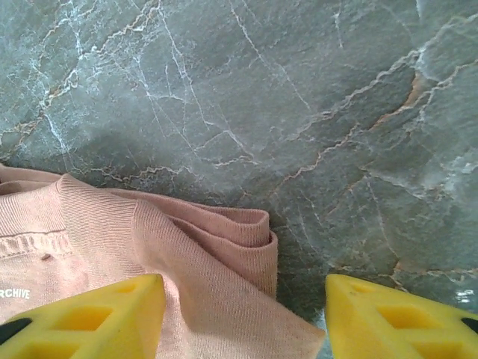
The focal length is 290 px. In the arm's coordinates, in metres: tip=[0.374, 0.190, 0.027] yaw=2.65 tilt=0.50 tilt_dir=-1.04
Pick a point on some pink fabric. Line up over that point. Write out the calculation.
Pink fabric: at (73, 237)
Going straight down, the gripper lands at: (243, 287)
Offset right in the image ≈ -0.057 m
Offset up in the image ≈ 0.013 m
Image right, in the arm's axes = (cos(yaw), sin(yaw)) = (cos(2.65), sin(2.65)) = (-0.882, 0.472)
Image up, in the arm's axes = (-sin(yaw), cos(yaw)) = (-0.472, -0.882)
Move = offset right · image right + offset up · image up = -0.057 · (-0.882, 0.472) + 0.013 · (-0.472, -0.882) = (0.044, -0.038) m
Target = tip + move = (0.374, 0.190) + (0.044, -0.038) = (0.418, 0.152) m
Distance to move = √(0.044² + (-0.038)²) = 0.058 m
Lined up before the move (within 0.02 m)? 0.058 ≥ 0.02, so no
